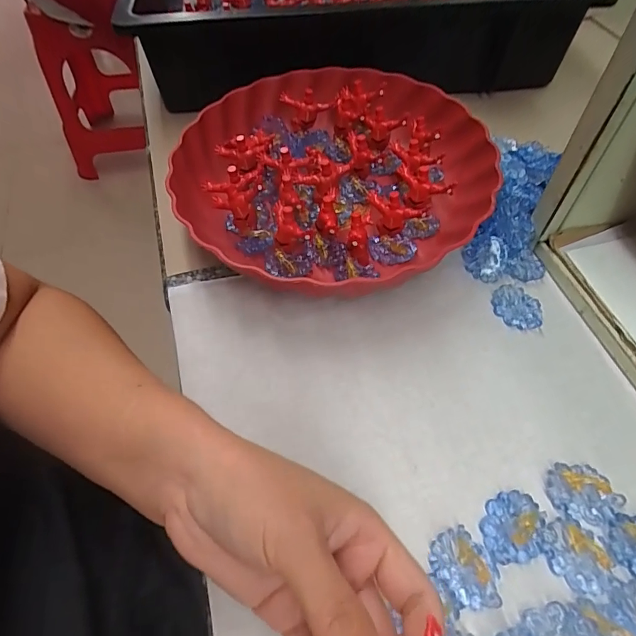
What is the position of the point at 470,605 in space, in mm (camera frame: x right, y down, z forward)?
(76, 142, 216)

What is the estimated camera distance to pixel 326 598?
5.58 inches

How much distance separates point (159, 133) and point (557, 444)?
0.518 metres

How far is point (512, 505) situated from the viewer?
0.782 feet

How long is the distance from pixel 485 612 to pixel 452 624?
22 mm

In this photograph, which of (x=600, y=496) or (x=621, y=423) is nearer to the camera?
(x=600, y=496)

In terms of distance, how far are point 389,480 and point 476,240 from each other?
0.190 metres

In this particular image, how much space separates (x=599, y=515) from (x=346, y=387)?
15.3cm

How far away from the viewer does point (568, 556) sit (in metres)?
0.224

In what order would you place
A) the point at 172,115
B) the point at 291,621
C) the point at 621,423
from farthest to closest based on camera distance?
the point at 172,115 → the point at 621,423 → the point at 291,621

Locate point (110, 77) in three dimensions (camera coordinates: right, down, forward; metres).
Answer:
(-0.746, -0.863, 1.567)

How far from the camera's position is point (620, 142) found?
10.21 inches

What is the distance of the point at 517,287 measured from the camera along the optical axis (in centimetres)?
31.6

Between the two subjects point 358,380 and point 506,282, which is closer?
point 358,380

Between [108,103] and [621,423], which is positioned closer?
[621,423]

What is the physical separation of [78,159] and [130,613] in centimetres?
168.9

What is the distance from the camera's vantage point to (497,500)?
241 mm

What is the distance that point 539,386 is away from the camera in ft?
0.920

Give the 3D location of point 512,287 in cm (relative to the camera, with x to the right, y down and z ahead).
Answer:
(14.1, -2.2, 31.7)

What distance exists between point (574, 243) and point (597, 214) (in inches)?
0.95

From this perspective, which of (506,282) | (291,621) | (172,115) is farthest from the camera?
(172,115)

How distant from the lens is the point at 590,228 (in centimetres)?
31.8

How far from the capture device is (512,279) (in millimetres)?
320
